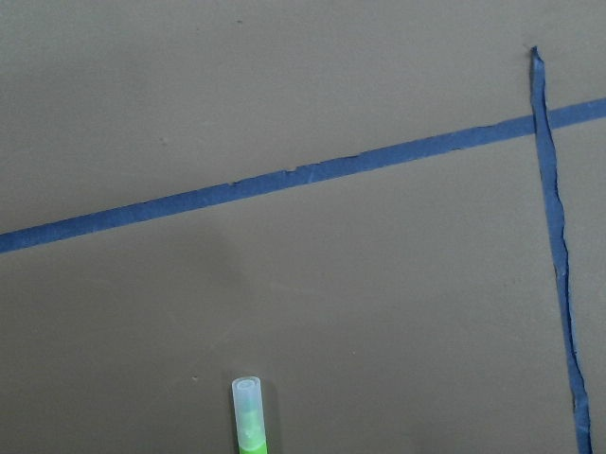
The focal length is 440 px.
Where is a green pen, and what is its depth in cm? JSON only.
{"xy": [247, 387], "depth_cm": 24.8}
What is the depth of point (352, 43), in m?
0.228
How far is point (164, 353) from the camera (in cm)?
24.7
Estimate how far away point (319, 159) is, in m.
0.236
